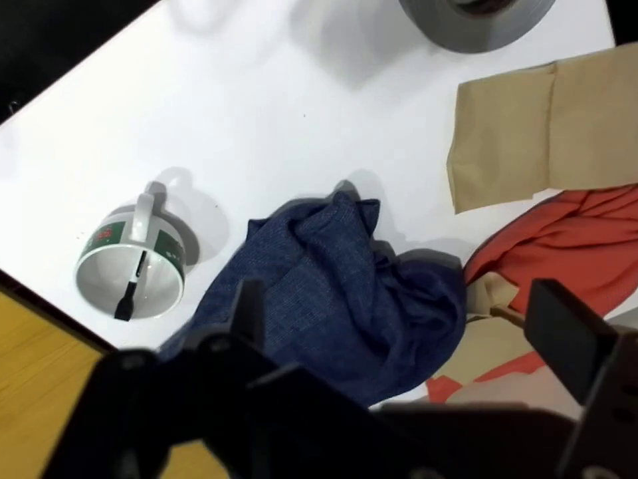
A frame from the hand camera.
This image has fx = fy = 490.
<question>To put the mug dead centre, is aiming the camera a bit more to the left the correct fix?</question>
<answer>Yes</answer>
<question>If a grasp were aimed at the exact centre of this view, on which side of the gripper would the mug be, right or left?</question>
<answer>Left</answer>
